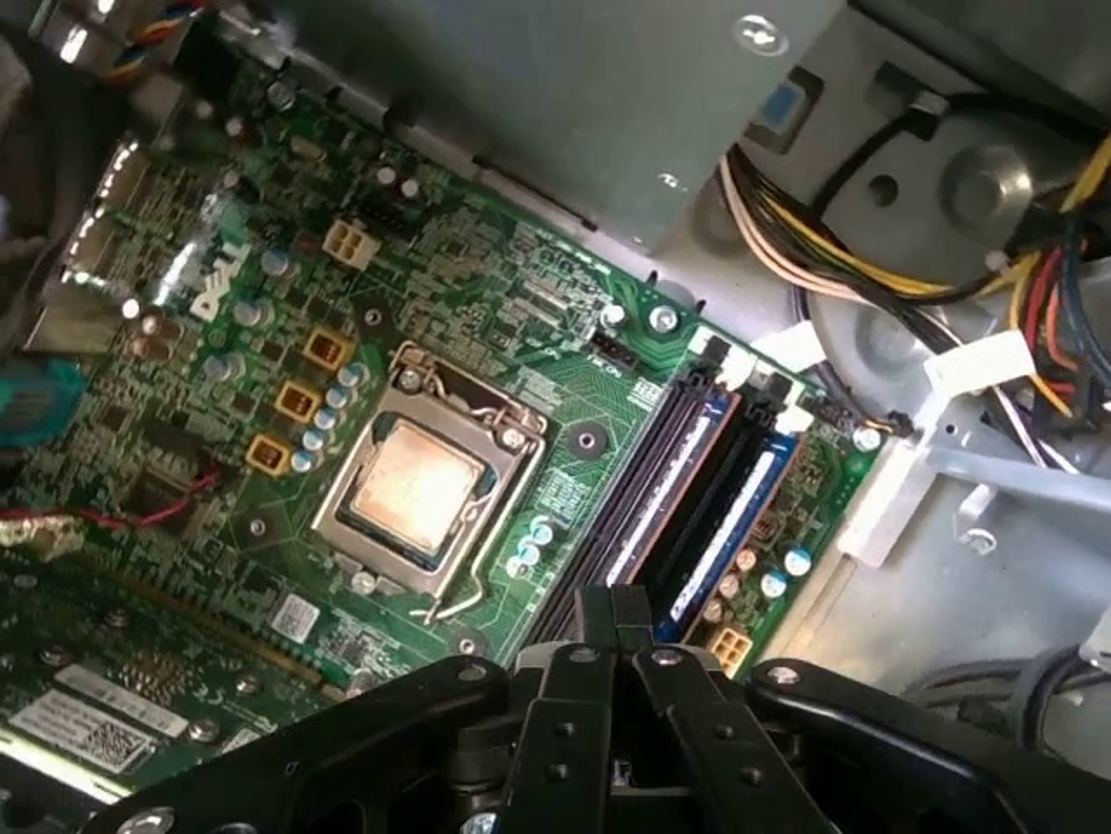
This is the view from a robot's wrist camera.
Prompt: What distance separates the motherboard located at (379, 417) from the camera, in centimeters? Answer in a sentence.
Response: In this image, the depth of the motherboard located at (379, 417) is roughly 20.7 centimeters.

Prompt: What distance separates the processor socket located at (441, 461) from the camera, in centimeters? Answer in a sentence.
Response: In this image, the depth of the processor socket located at (441, 461) is roughly 20.6 centimeters.

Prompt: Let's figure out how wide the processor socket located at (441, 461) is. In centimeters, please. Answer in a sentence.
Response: In reality, the processor socket located at (441, 461) is 5.0 centimeters wide.

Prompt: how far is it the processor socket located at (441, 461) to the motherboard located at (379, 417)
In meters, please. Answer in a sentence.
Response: The vector from the processor socket located at (441, 461) to the motherboard located at (379, 417) has a length of 0.023 meters.

